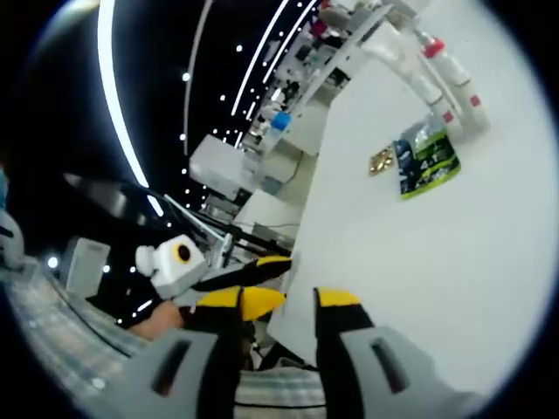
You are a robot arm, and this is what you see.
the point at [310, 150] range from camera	2.92 m.
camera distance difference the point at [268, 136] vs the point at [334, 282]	2.87 m.
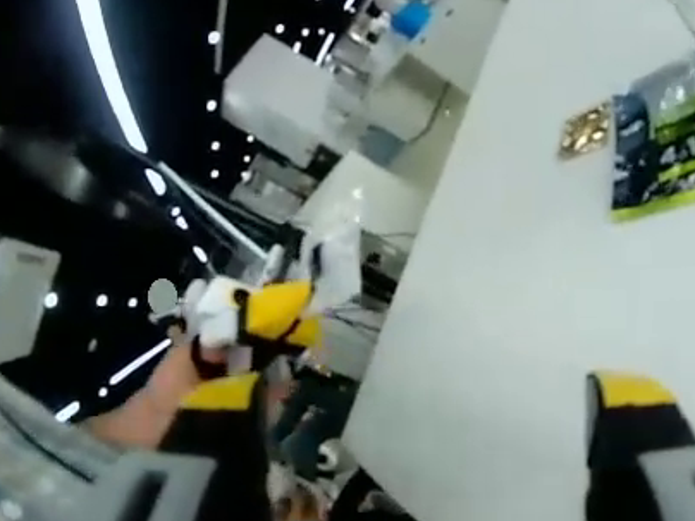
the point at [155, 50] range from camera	2.67 m.
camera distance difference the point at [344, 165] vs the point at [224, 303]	1.70 m.
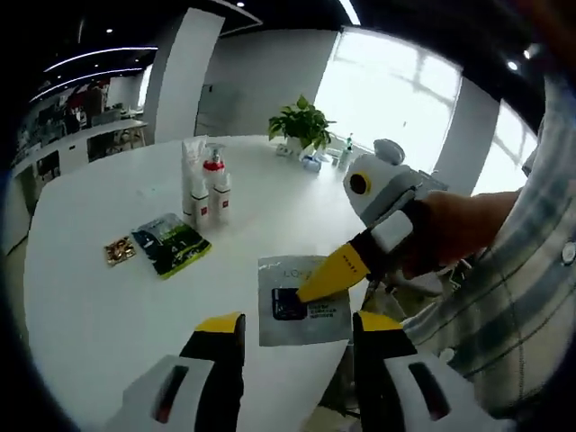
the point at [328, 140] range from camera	1.04 m.
